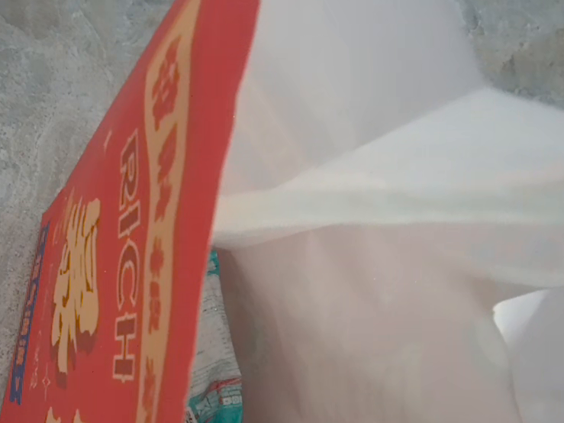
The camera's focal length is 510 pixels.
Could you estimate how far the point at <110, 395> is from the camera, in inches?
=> 4
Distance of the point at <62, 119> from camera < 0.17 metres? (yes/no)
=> no
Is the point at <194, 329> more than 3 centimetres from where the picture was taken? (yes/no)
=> yes
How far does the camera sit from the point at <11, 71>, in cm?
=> 33
